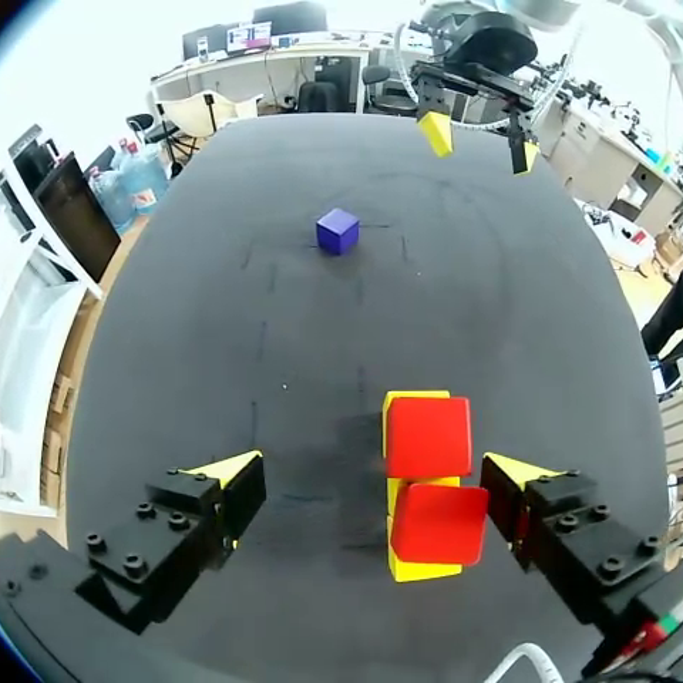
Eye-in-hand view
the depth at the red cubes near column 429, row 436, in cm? 10.5 cm
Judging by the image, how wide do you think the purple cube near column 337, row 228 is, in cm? 4.2 cm
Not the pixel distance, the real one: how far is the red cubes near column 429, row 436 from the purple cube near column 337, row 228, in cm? 22.2 cm
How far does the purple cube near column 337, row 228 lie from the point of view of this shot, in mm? 265 mm
